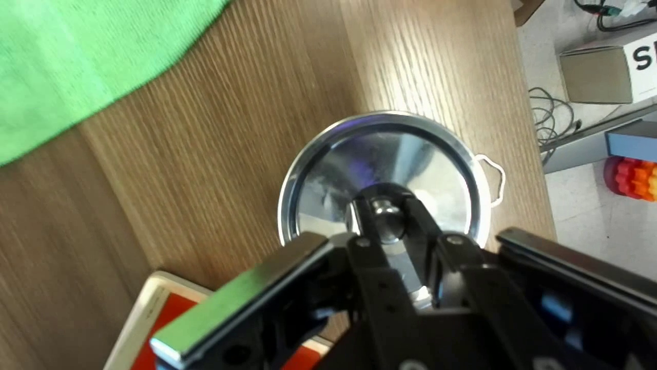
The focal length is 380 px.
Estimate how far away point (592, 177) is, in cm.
107.5
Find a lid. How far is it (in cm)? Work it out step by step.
Location: (328, 179)
Edge pixels: (286, 177), (485, 178)
Size in the image = √((485 - 286)² + (178 - 177)²) = 199 px
Real size ≈ 9.2 cm
Distance from the camera = focal length · real size / size in the image = 380 · 9.2 / 199 = 17.6 cm
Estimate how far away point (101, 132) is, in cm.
24.2
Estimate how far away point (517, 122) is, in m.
0.263
